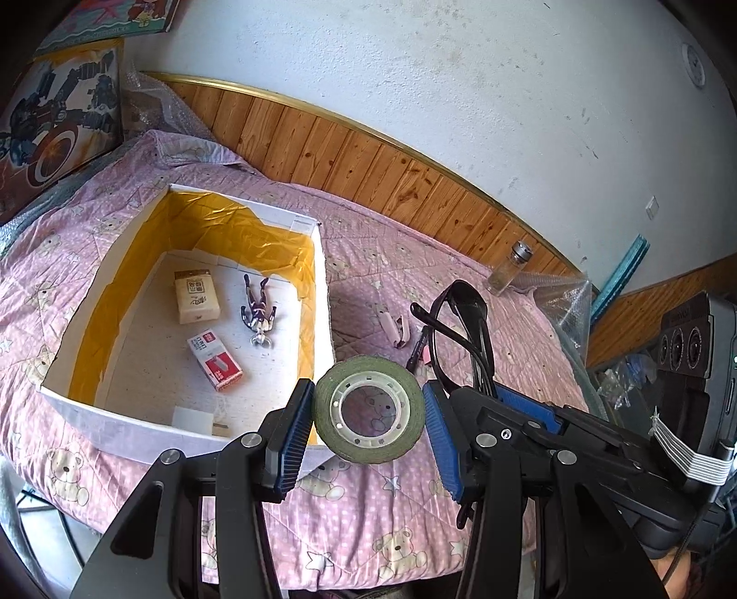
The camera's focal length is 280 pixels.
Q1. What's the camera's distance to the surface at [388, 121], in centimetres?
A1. 60.2 cm

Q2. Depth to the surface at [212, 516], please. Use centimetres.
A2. 17.6 cm

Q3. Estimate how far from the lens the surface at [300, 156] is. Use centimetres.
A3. 65.3 cm

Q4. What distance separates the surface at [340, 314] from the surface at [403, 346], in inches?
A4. 4.6 in

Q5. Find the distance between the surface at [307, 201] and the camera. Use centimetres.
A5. 67.1 cm

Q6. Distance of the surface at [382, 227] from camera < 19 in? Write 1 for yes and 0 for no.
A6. 0

